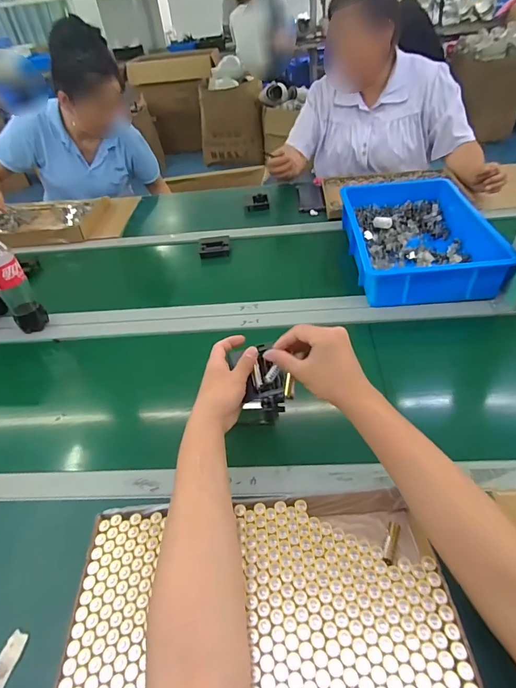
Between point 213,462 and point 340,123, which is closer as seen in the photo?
point 213,462

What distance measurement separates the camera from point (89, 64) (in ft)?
3.74

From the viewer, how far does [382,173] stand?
1.27 m

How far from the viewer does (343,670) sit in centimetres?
35.0

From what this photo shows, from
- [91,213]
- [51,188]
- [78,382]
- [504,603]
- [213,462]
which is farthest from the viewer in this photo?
[51,188]

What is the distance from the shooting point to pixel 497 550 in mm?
356

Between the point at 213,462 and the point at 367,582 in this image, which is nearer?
the point at 367,582

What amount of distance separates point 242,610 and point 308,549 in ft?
0.31

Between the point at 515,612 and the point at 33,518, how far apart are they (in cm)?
57.3

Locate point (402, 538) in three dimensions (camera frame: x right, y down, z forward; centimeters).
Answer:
(17.4, 23.5, 47.1)

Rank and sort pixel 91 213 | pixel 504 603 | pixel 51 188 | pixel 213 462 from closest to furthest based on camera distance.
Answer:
pixel 504 603 < pixel 213 462 < pixel 91 213 < pixel 51 188

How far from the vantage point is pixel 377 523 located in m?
0.48

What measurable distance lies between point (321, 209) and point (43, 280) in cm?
88.4

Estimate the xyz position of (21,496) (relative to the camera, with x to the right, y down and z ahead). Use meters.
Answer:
(-0.343, 0.222, 0.562)

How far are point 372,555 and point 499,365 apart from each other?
0.68m

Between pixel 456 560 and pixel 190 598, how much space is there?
25.8cm

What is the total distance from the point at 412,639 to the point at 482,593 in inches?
3.06

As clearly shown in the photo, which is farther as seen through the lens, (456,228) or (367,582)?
(456,228)

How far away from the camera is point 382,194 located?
3.434 feet

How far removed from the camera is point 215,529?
1.304 feet

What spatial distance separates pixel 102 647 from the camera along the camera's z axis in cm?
37.9

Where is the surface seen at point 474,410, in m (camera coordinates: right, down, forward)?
(0.548, 0.169, 0.986)

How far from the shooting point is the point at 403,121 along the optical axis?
4.048 ft
